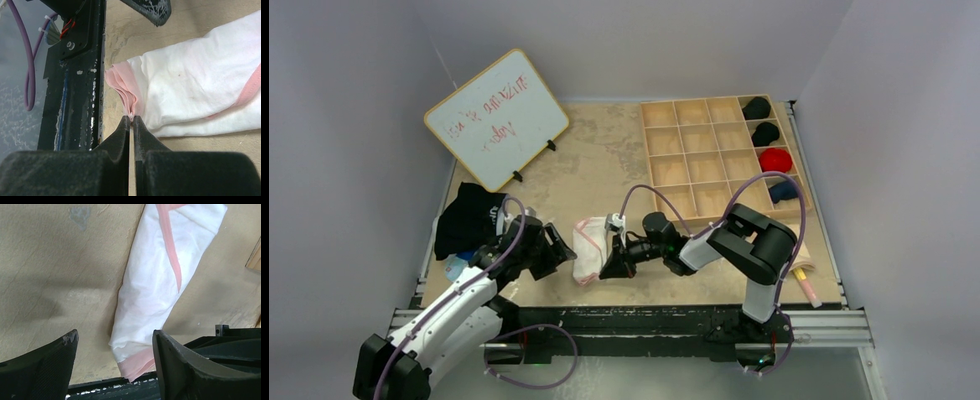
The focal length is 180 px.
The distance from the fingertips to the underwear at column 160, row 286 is 7.1 cm.
